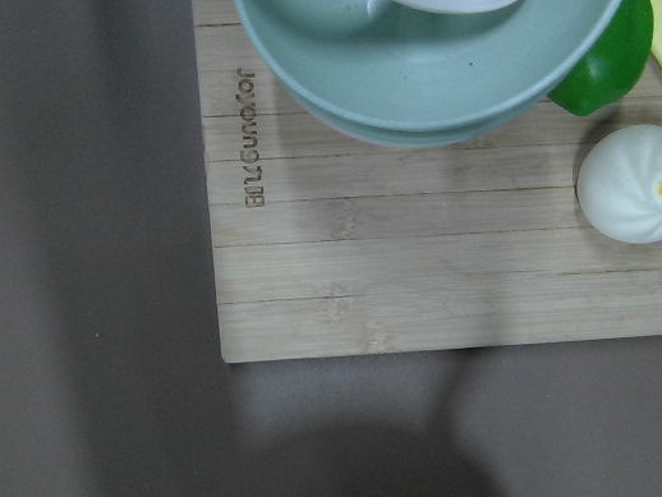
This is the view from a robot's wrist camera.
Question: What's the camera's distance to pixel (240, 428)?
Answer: 34.4cm

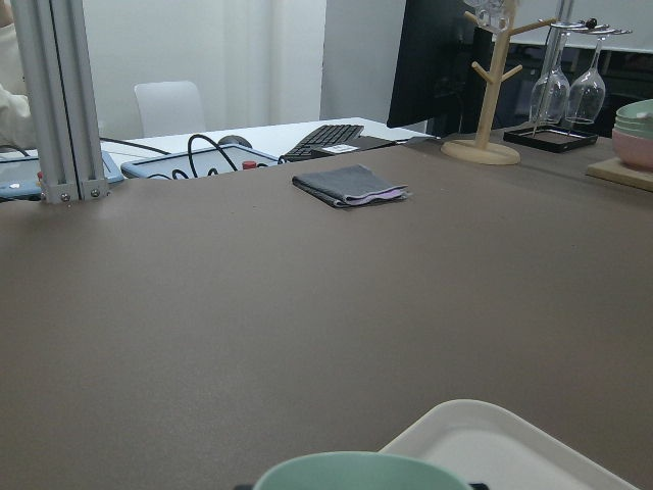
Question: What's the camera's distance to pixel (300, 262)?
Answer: 46.0cm

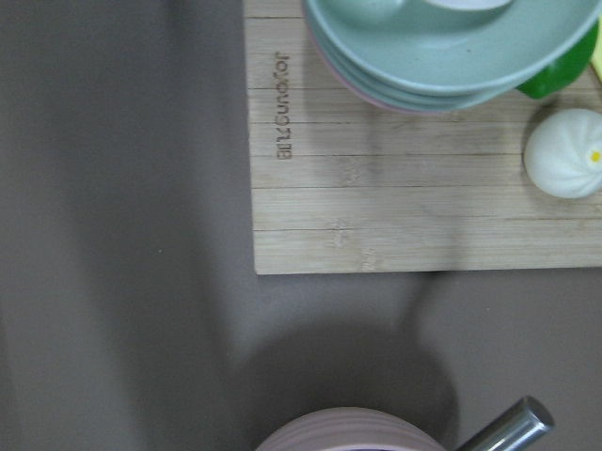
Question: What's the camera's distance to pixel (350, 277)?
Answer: 33.5cm

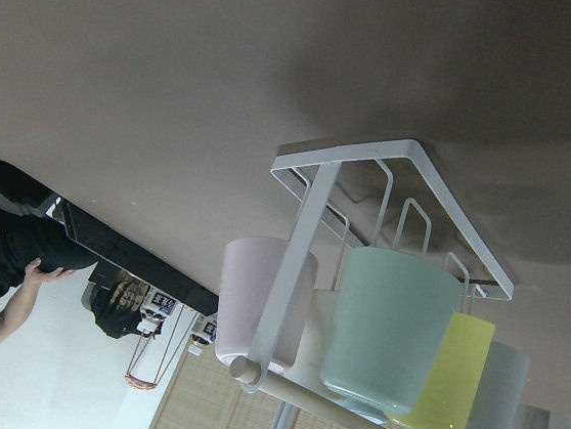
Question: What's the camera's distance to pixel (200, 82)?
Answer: 34.8cm

